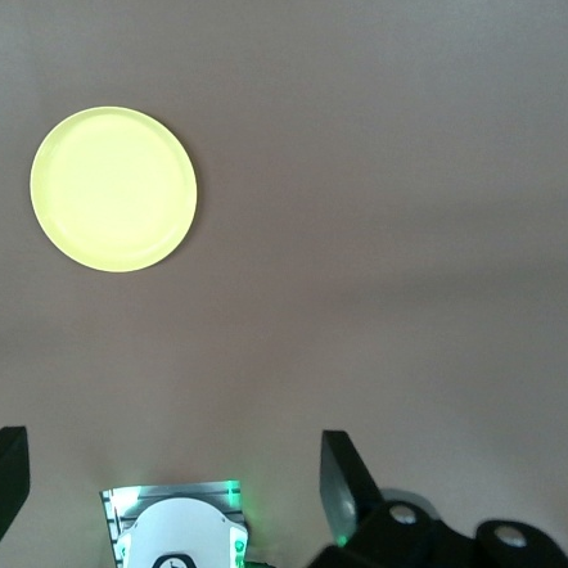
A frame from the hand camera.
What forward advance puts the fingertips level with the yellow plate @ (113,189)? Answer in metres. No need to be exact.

0.42 m.

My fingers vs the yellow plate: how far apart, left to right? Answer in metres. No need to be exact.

Left 0.10 m.

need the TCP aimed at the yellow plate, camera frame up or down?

Up.

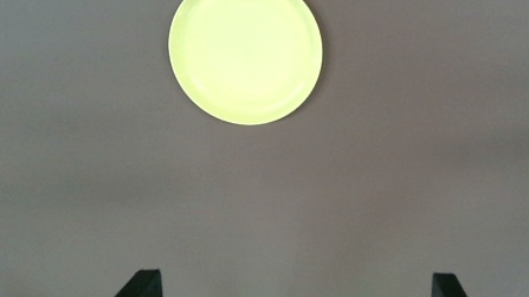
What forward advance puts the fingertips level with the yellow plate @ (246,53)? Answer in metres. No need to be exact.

0.42 m.

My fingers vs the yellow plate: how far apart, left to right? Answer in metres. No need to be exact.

Left 0.09 m.

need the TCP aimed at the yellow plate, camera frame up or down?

Up.

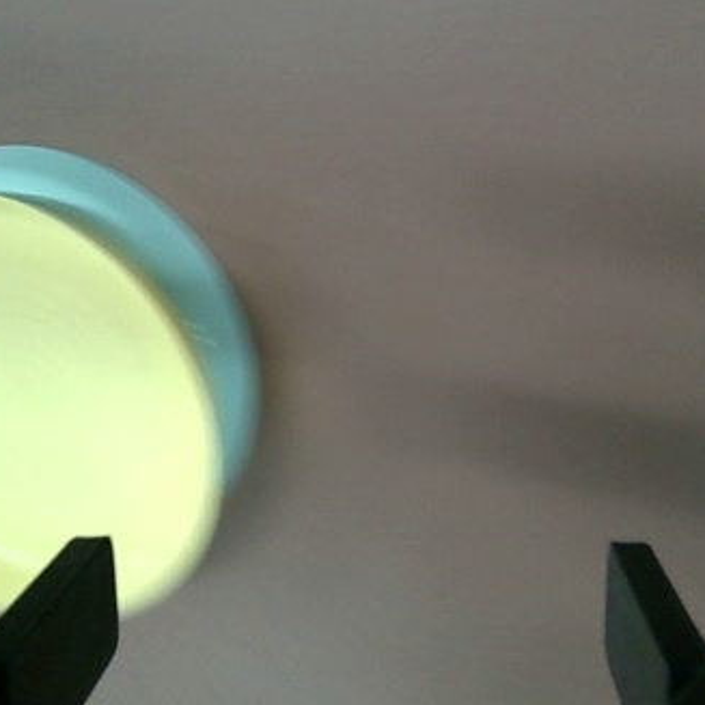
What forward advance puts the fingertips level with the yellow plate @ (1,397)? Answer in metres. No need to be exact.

0.18 m.

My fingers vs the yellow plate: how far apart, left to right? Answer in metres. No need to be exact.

Left 0.16 m.

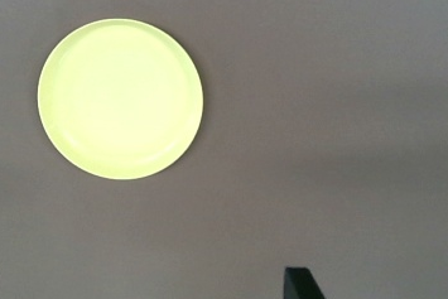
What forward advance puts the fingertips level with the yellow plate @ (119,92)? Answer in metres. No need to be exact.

0.40 m.

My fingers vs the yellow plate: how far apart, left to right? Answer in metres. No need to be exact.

Left 0.05 m.

